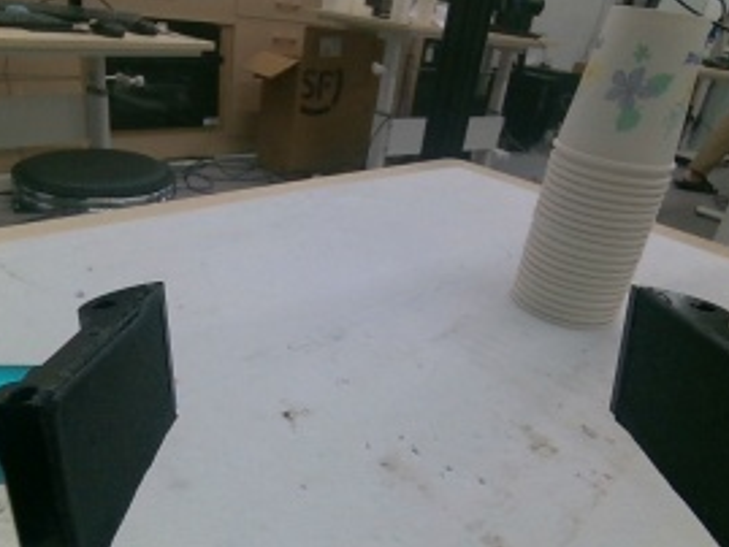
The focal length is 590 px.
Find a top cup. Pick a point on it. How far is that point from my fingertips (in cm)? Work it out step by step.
Where the fingertips would meet: pixel (392, 350), depth ≈ 11.4 cm
Top cup: pixel (621, 123), depth ≈ 33.0 cm
Forward = object depth − fingertip depth = 33.0 − 11.4 = 21.6 cm
Right of the fingertips ≈ 14.8 cm
Down from the fingertips ≈ -11.4 cm
Total distance = √(forward² + right² + down²) = √(21.6² + 14.8² + (-11.4)²) = 28.6 cm
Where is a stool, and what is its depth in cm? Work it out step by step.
Location: (71, 180)
Edge pixels: (14, 181), (174, 181)
Size in the image = 174 − 14 = 160 px
True size ≈ 29.9 cm
Distance = focal length × true size ÷ size in the image = 590 × 29.9 ÷ 160 = 110.3 cm
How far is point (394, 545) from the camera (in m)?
0.212
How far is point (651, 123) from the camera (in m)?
0.327
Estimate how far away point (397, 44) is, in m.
2.316
